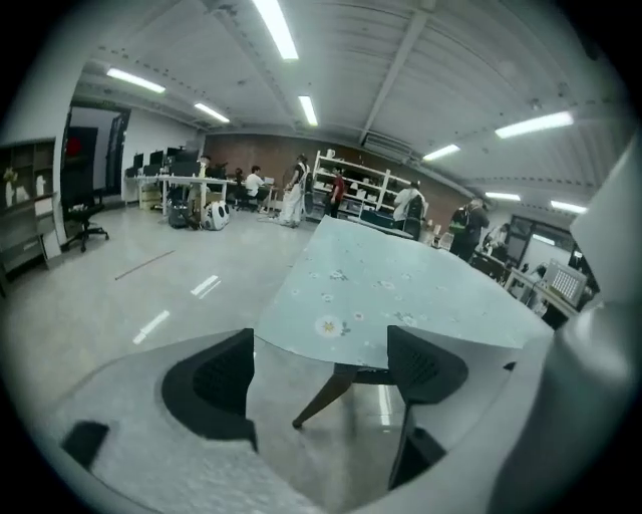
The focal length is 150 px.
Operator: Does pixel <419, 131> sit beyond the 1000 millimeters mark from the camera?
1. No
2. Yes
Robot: 2
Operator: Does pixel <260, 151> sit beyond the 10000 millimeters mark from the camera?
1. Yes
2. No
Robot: 2
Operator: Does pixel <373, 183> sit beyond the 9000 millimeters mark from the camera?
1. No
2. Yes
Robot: 1
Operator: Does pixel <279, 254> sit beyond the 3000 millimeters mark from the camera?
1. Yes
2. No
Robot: 2
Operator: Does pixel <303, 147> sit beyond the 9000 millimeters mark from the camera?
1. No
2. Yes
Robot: 1
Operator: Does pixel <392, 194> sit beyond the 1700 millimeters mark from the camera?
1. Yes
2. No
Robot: 1
